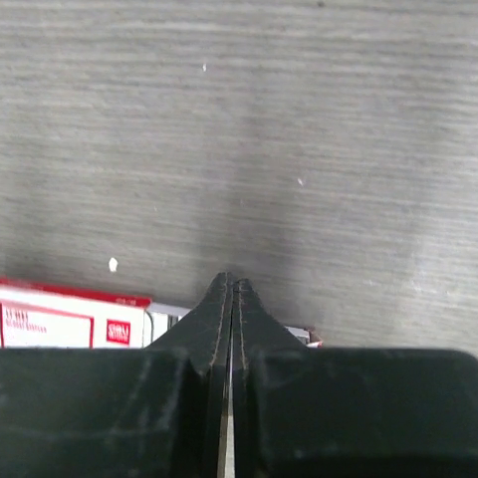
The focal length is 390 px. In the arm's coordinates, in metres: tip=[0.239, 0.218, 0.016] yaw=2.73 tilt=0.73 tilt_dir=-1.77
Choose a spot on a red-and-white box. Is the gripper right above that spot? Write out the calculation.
Red-and-white box: at (29, 314)
Spot straight below the gripper: (233, 283)
Gap right in the image ~ -0.082 m
Gap up in the image ~ -0.014 m
Image right, in the arm's axes = (cos(yaw), sin(yaw)) = (cos(2.73), sin(2.73)) = (-0.916, 0.400)
Image up, in the arm's axes = (-sin(yaw), cos(yaw)) = (-0.400, -0.916)
Move = gap right * image right + gap up * image up = -0.082 * (-0.916, 0.400) + (-0.014) * (-0.400, -0.916) = (0.081, -0.020) m
New position = tip + move = (0.239, 0.218) + (0.081, -0.020) = (0.320, 0.198) m
Length of the move = sqrt(0.081**2 + (-0.020)**2) = 0.083 m
Lined up (within 0.02 m)? 0.083 >= 0.02, so no
